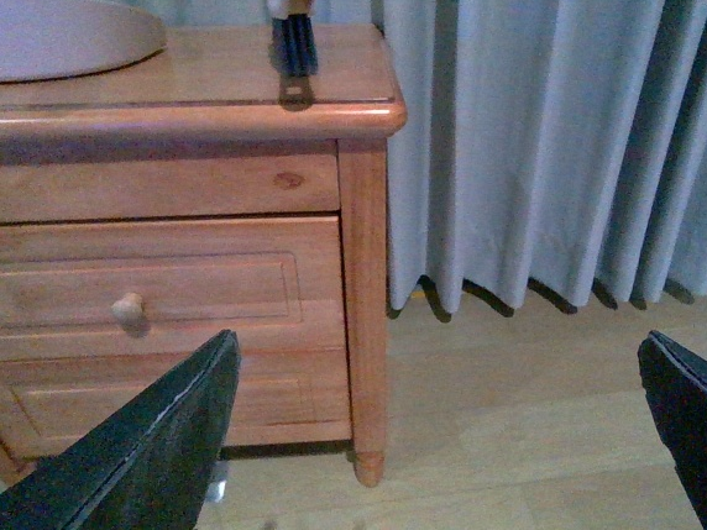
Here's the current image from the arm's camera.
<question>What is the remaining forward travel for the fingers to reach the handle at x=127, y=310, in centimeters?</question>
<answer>25.2 centimeters.</answer>
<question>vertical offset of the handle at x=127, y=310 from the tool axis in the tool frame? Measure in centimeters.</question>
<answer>Down by 19.1 centimeters.</answer>
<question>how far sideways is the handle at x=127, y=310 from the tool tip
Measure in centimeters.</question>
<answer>Left by 23.7 centimeters.</answer>
